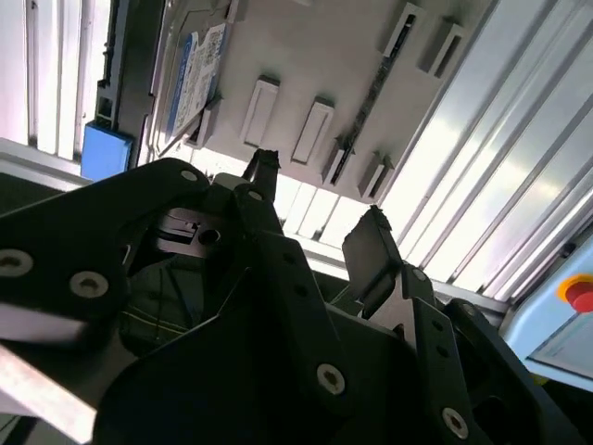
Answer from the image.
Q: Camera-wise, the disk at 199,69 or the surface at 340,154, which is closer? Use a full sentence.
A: Measured from the camera, the closer of the disk at 199,69 and the surface at 340,154 is the disk at 199,69.
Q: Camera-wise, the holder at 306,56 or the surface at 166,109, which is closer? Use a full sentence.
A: Measured from the camera, the closer of the holder at 306,56 and the surface at 166,109 is the surface at 166,109.
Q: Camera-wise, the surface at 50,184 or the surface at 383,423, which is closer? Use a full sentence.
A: Measured from the camera, the closer of the surface at 50,184 and the surface at 383,423 is the surface at 383,423.
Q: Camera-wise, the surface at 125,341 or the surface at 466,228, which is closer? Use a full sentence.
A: Measured from the camera, the closer of the surface at 125,341 and the surface at 466,228 is the surface at 125,341.
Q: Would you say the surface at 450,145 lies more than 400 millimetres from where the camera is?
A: no
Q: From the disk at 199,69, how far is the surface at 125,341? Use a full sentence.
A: The distance from the disk at 199,69 to the surface at 125,341 is 190 millimetres.
